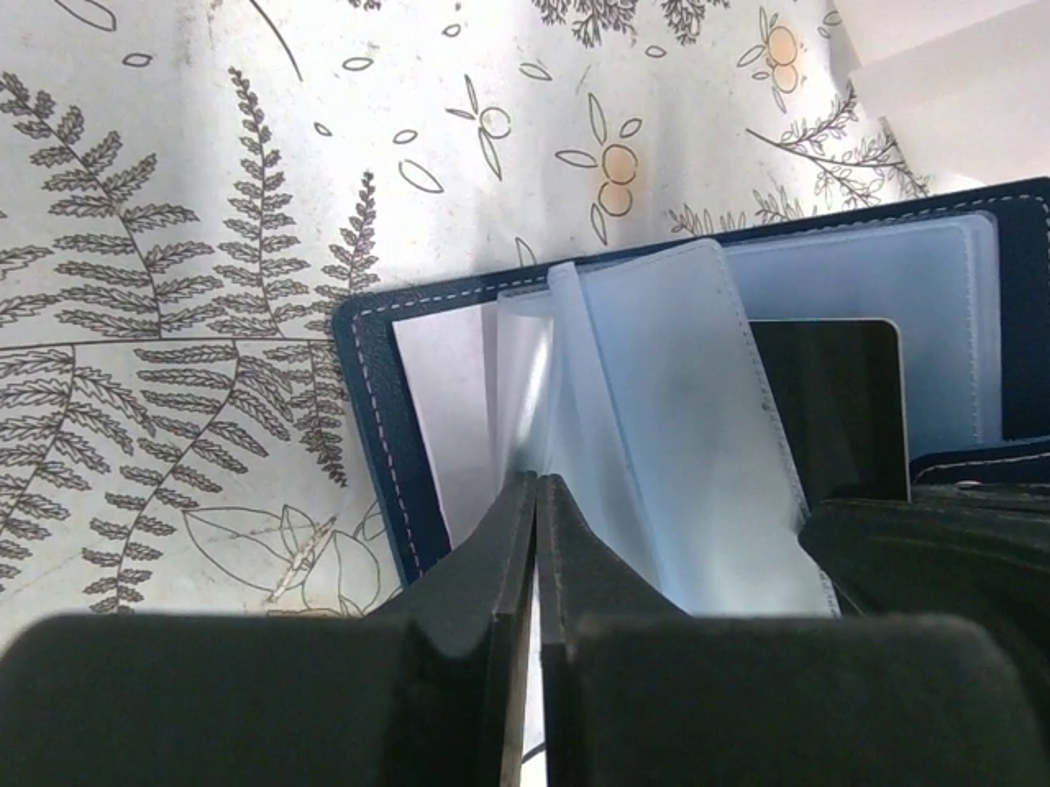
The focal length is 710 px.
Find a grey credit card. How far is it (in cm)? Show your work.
Location: (832, 359)
Edges: (824, 320), (836, 495)
Apparent size = √((836 − 824)² + (495 − 320)²) = 175 px
Physical size ≈ 3.4 cm
Depth = focal length × physical size ÷ apparent size = 710 × 3.4 ÷ 175 = 13.8 cm
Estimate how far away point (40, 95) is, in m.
0.111
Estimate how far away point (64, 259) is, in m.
0.115
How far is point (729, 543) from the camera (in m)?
0.144
